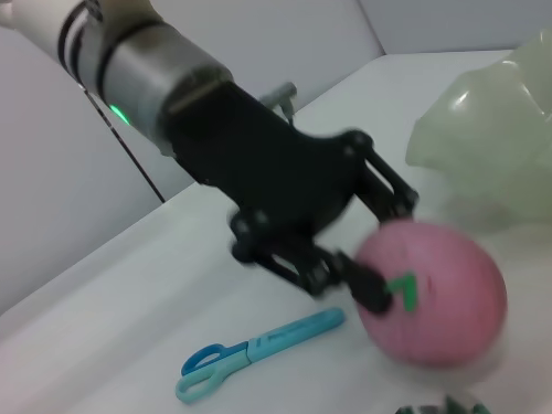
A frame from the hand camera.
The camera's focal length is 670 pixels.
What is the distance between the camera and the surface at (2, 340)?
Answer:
710 millimetres
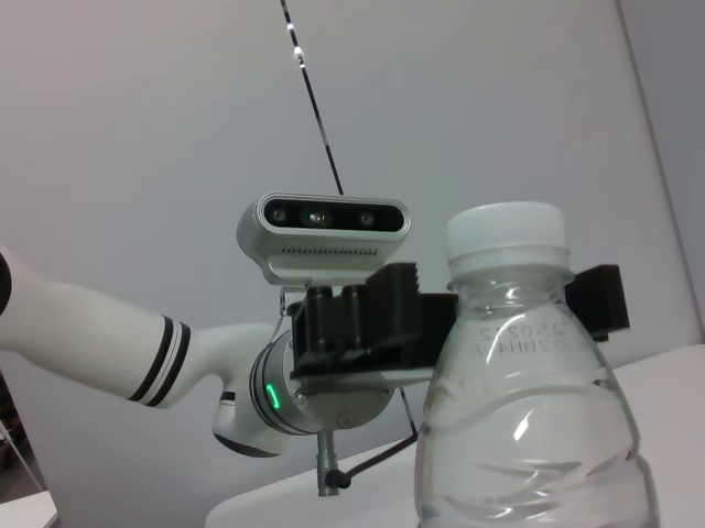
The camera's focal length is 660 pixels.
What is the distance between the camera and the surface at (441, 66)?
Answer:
756 millimetres
